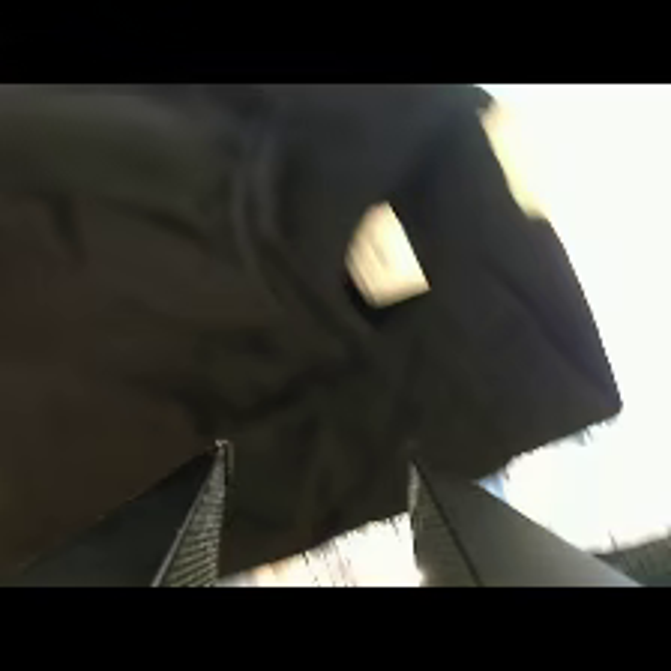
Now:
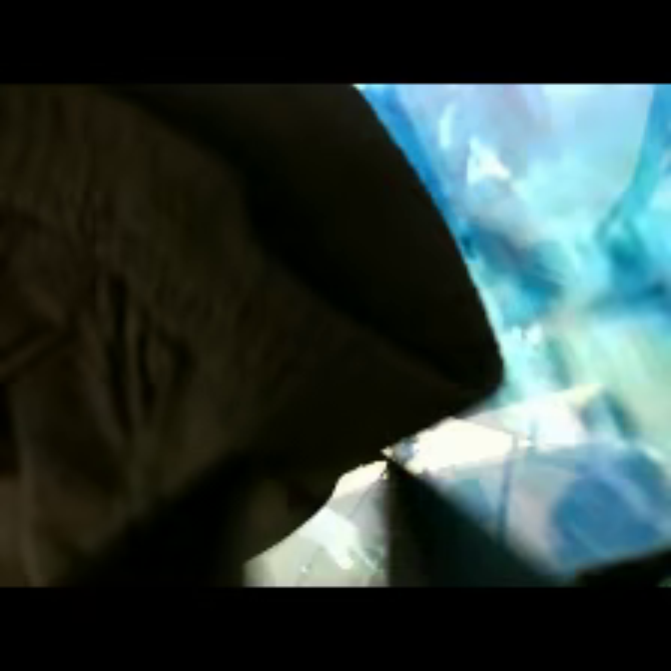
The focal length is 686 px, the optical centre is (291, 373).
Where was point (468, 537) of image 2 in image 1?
on the gripper
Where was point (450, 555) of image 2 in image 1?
on the gripper
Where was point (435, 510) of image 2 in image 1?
on the gripper
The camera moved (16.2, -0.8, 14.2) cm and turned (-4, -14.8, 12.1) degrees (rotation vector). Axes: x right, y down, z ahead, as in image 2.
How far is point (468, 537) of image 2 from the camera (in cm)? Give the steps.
In image 1: it moves with the camera, so can't triangulate
Depth ≈ 11.6 cm
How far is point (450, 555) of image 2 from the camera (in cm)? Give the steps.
In image 1: it moves with the camera, so can't triangulate
Depth ≈ 11.1 cm
